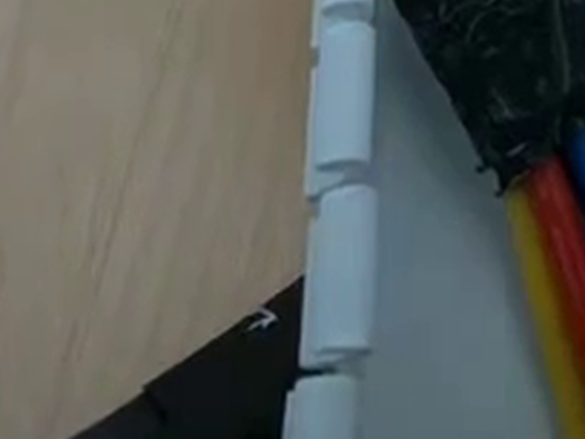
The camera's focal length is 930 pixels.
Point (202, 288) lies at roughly 0.121 metres from the camera.
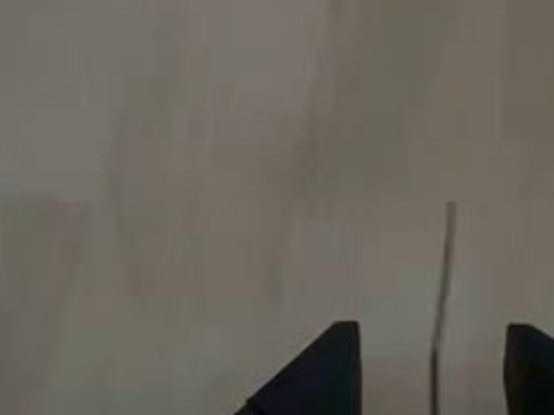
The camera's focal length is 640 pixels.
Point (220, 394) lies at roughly 0.135 metres from the camera.
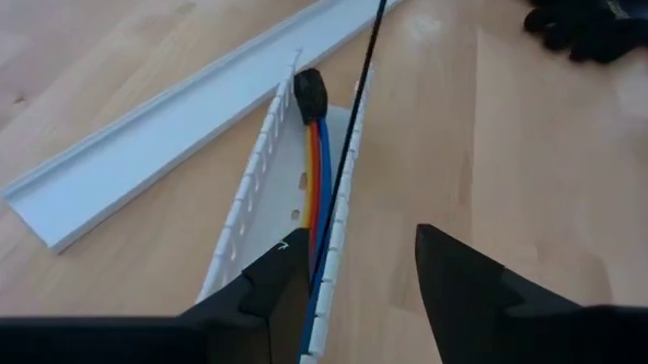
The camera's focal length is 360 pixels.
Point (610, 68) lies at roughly 0.338 metres from the camera.
